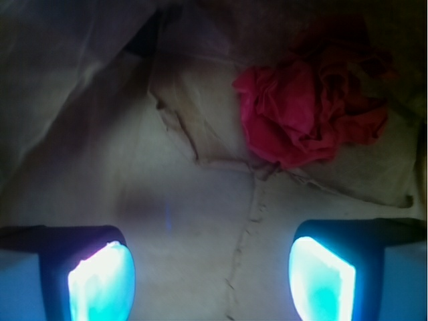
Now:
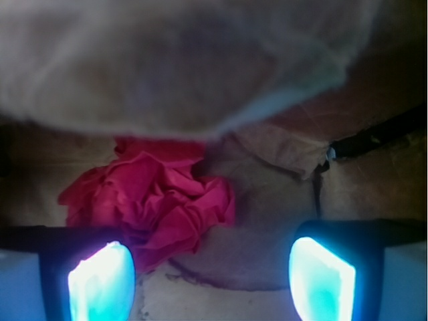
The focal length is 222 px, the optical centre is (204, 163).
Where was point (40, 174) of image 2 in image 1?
[185, 62]
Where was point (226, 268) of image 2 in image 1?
[344, 181]
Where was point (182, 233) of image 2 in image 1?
[333, 141]
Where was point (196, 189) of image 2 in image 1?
[361, 105]
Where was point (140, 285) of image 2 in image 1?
[264, 181]
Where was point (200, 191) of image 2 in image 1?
[365, 108]
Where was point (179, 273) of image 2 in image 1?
[308, 177]
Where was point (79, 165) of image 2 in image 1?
[225, 61]
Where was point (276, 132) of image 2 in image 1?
[417, 75]
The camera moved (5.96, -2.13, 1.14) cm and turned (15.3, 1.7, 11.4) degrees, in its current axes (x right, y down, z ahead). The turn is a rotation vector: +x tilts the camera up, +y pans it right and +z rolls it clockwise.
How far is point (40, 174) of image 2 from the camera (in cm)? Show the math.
In image 1: (185, 62)
Lens distortion: too large to triangulate
Estimated depth ≈ 10.1 cm
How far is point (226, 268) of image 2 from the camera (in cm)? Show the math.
In image 1: (344, 181)
Lens distortion: too large to triangulate
Estimated depth ≈ 9.2 cm
